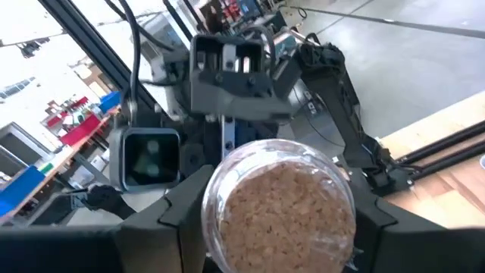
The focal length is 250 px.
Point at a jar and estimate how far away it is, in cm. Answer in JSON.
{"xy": [278, 204], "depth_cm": 6.7}
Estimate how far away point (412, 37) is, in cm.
275.9
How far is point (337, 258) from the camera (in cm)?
6.7
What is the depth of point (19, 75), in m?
4.154
